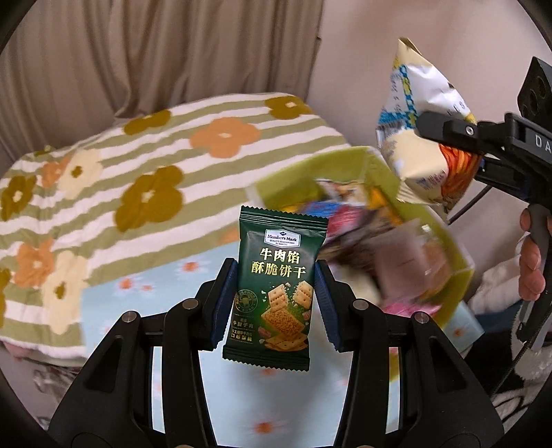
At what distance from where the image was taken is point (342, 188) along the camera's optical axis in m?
0.358

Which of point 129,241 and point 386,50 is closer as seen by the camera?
point 129,241

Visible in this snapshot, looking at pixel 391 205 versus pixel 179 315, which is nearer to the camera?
pixel 179 315

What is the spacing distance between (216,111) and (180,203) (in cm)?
56.4

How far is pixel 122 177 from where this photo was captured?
0.668 m

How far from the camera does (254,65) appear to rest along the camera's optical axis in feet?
3.642

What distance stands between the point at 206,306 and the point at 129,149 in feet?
3.190

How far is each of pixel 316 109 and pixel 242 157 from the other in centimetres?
78.8

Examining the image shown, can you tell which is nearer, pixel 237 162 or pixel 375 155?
pixel 375 155

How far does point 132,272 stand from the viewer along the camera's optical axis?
451 mm

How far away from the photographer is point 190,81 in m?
1.003

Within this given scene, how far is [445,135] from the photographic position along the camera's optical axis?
90 mm

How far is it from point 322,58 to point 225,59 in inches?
22.80

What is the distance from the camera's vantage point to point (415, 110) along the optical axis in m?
0.106

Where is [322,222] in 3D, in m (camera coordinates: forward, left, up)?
(0.127, -0.028, -0.007)

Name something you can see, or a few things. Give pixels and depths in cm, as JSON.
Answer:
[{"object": "striped flower-print blanket", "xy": [138, 178], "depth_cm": 66.9}, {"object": "light blue flowered sheet", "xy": [165, 282], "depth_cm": 31.1}, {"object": "green snack box", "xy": [452, 241], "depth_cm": 25.6}]

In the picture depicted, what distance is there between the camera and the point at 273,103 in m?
1.056

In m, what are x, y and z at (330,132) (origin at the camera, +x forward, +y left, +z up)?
(0.917, -0.252, 0.364)
